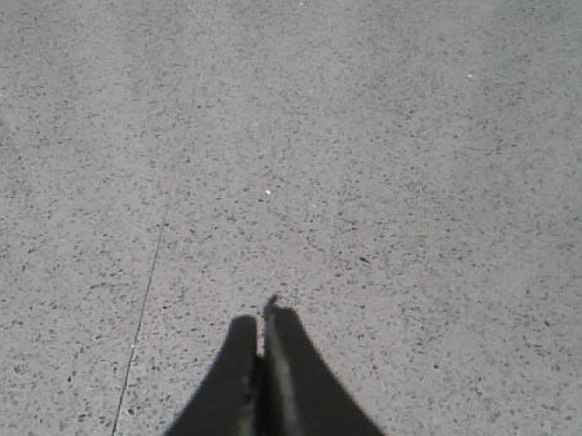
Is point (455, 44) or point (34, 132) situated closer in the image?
point (34, 132)

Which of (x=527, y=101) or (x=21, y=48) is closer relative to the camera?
(x=527, y=101)

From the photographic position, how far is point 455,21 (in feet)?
1.88

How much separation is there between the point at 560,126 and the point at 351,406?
1.427 ft

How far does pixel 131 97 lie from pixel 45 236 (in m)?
0.15

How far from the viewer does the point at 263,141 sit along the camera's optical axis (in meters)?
0.45

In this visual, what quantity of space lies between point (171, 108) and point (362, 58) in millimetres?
166

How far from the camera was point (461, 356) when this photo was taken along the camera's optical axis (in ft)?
1.09

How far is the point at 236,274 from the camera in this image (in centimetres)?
36.6

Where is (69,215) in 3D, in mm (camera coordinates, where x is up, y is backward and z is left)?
(2, -397, 140)

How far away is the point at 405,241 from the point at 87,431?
20.4cm

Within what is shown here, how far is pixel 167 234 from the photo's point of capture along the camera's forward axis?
38.7 cm

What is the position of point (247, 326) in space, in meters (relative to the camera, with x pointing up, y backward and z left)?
(-0.018, -0.108, 0.007)

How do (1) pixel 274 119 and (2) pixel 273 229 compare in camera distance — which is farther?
(1) pixel 274 119

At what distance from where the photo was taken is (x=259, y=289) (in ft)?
1.18

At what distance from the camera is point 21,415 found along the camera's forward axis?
1.000 ft

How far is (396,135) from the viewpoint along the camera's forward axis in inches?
18.06

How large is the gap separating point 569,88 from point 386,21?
16.5 centimetres

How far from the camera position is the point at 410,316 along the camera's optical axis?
0.35m

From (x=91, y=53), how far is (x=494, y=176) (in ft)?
1.12

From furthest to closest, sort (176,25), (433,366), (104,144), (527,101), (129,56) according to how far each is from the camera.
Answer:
1. (176,25)
2. (129,56)
3. (527,101)
4. (104,144)
5. (433,366)

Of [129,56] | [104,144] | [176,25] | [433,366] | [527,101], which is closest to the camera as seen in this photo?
[433,366]

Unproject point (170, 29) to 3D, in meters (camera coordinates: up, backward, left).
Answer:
(0.170, -0.562, 0.109)
